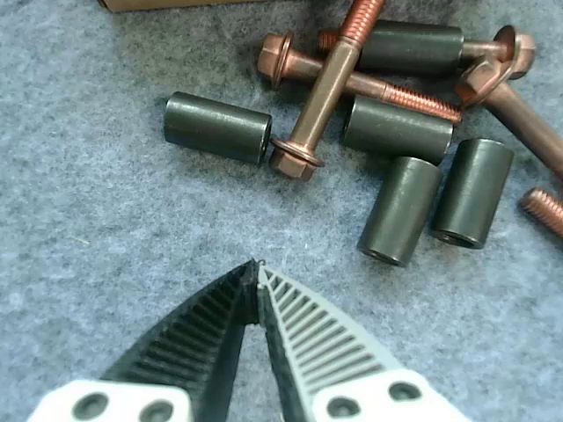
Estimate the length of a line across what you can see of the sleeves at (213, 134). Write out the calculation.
Physical span ≈ 1.7 cm
Endpoints: (209, 152), (222, 103)
Span in pixels = √((222 - 209)² + (152 - 103)²) = 51 px
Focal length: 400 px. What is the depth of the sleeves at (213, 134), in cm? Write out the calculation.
Distance from the camera = focal length × physical span / span in pixels = 400 × 1.7 / 51 = 13.3 cm
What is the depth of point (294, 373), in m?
0.082
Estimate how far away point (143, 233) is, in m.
0.139
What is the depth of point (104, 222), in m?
0.139
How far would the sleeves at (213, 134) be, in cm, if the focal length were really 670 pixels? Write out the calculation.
Distance from the camera = focal length × physical span / span in pixels = 670 × 1.7 / 51 = 22.3 cm
